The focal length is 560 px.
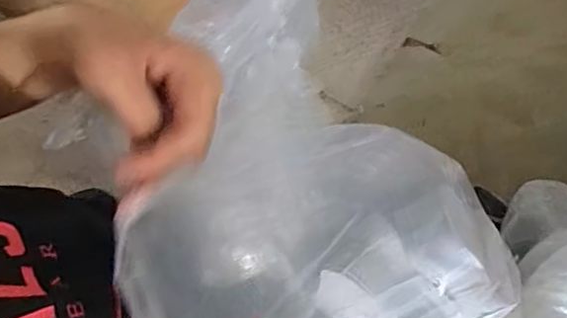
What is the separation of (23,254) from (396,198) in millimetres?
307

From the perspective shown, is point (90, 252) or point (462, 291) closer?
point (90, 252)

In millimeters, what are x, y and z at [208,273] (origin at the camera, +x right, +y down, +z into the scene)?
(-59, 90, 455)

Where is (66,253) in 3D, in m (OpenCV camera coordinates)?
(-0.120, 0.052, 0.321)

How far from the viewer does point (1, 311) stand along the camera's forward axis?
25.9 centimetres

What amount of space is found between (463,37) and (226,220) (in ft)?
1.282

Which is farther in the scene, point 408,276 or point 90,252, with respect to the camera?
point 408,276

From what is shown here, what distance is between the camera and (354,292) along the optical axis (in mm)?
498

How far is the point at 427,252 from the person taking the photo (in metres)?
0.490

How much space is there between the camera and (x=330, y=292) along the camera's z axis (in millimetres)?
500

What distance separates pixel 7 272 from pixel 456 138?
51.6cm

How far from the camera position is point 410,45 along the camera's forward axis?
2.203 ft

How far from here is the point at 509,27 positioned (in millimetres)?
676

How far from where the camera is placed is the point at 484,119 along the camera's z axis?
2.156 ft

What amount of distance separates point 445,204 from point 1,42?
0.367 meters

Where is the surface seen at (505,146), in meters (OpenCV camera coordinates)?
(0.261, -0.015, 0.656)

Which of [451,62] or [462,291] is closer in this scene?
[462,291]

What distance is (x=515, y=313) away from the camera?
0.531 m

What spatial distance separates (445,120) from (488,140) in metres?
0.055

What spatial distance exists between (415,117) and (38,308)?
49.2 cm

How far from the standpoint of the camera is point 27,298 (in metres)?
0.276

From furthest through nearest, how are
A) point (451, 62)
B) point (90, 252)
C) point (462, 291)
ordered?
point (451, 62) → point (462, 291) → point (90, 252)

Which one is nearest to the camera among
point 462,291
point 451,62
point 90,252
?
point 90,252
